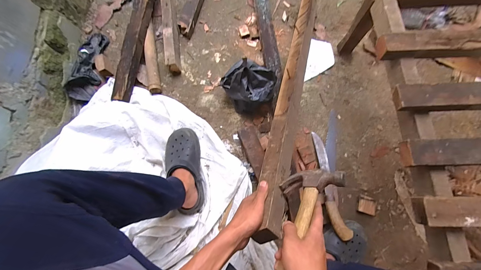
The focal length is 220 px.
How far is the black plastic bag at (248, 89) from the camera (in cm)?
79.5
